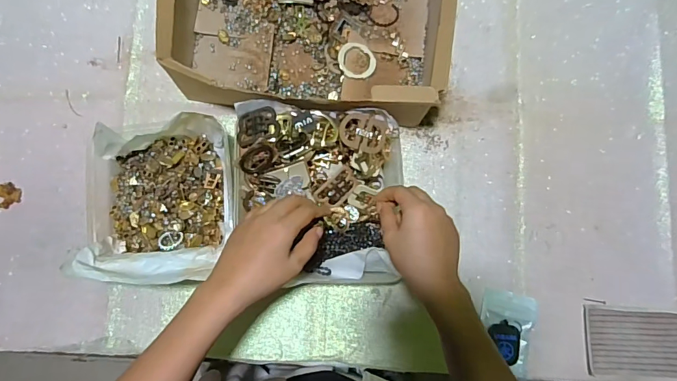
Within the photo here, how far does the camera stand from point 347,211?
0.512 metres

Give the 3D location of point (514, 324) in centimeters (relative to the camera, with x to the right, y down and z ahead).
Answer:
(21.7, 16.5, 52.0)

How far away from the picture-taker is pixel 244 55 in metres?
0.552

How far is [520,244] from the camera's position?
1.791ft

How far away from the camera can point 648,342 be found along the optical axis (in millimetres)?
517

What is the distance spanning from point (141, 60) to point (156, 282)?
31.3 centimetres

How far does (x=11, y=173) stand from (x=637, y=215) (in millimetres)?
811

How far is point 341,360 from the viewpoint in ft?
1.676

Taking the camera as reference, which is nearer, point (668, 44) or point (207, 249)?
point (207, 249)

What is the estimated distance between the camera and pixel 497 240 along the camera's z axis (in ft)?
1.787

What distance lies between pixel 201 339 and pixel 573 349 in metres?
0.454

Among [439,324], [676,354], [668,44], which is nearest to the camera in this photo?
[439,324]

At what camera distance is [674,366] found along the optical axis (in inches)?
20.10

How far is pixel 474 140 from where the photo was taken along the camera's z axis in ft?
1.837

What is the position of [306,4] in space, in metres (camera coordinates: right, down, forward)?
(-0.043, -0.251, 0.560)

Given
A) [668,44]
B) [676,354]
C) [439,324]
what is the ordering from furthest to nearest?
[668,44]
[676,354]
[439,324]

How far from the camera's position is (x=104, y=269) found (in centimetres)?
42.9

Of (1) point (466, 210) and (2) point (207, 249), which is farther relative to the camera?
(1) point (466, 210)

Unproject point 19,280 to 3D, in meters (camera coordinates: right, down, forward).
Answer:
(-0.403, 0.114, 0.506)

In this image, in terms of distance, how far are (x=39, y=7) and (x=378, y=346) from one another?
2.101 feet

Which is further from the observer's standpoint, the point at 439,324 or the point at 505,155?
the point at 505,155

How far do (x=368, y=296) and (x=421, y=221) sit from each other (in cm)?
17.7

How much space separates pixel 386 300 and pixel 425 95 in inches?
10.05
